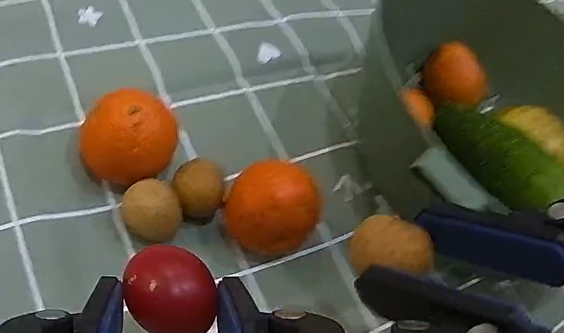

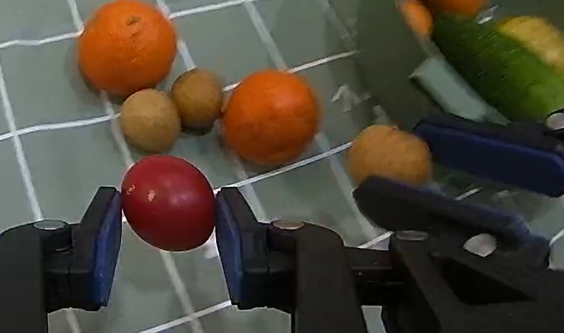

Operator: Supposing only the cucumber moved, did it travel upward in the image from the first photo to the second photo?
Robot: yes
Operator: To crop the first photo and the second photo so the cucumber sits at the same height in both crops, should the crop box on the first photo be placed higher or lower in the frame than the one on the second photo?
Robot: lower
